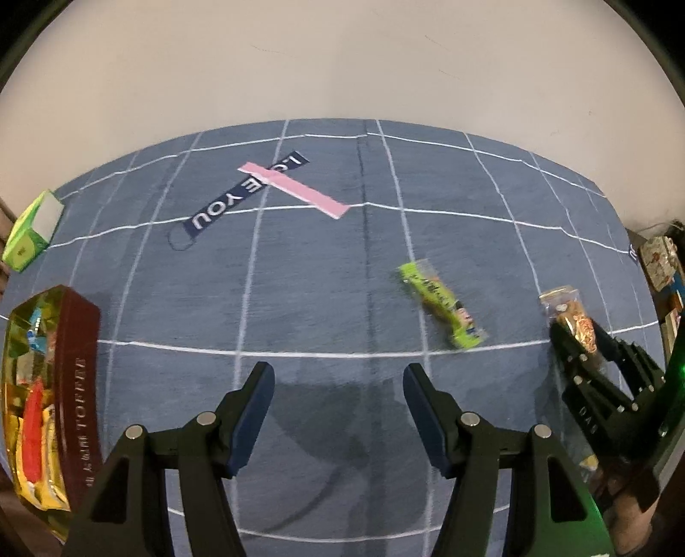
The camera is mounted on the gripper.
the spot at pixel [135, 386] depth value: 0.149 m
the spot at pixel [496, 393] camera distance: 0.153 m
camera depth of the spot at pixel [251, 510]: 0.119 m
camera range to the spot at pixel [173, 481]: 0.122 m
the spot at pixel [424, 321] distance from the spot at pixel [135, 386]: 0.223 m
